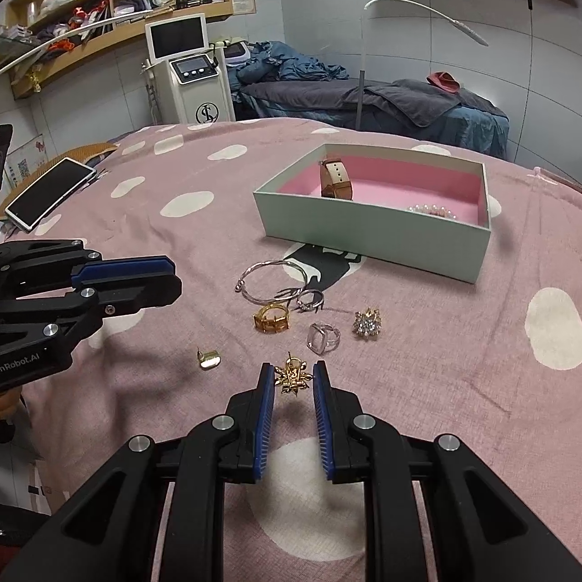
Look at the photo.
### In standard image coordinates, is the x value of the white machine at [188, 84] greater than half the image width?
No

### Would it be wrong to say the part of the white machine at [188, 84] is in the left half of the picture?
No

